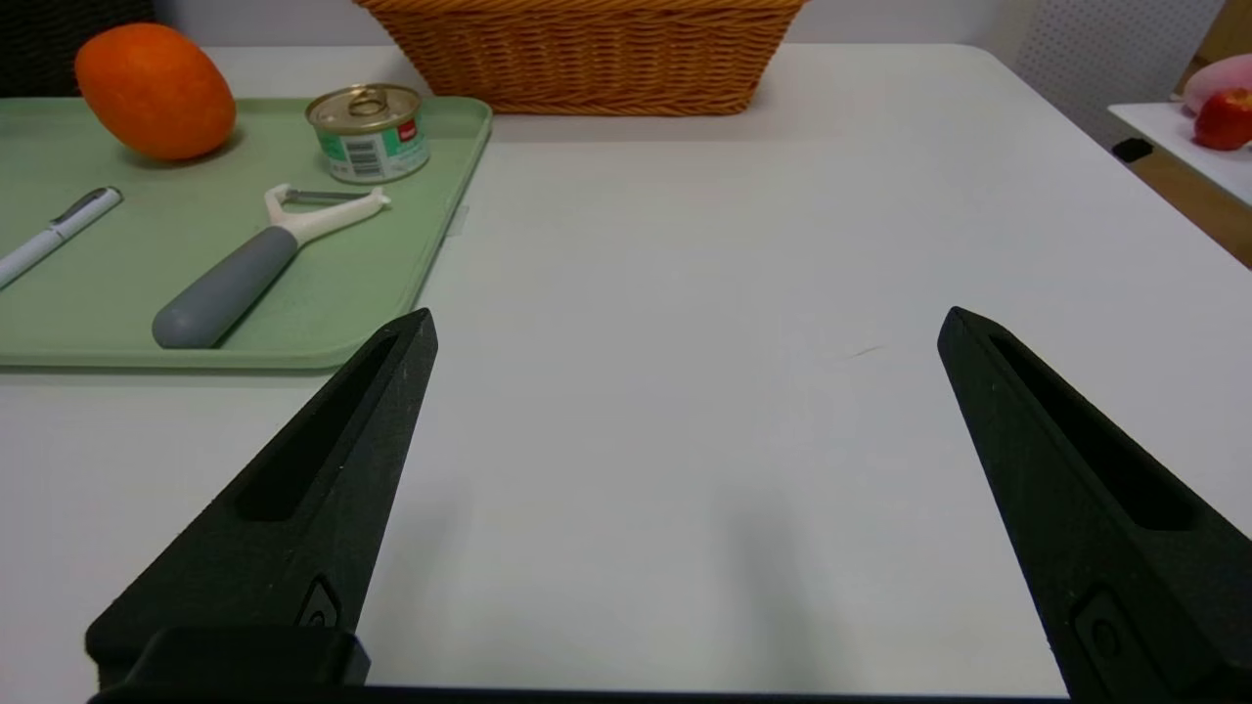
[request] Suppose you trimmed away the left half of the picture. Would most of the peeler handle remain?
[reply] no
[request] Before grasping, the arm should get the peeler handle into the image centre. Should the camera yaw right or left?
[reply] left
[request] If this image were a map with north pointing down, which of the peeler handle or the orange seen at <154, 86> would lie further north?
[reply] the peeler handle
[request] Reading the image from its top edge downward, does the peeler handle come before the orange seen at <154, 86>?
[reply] no
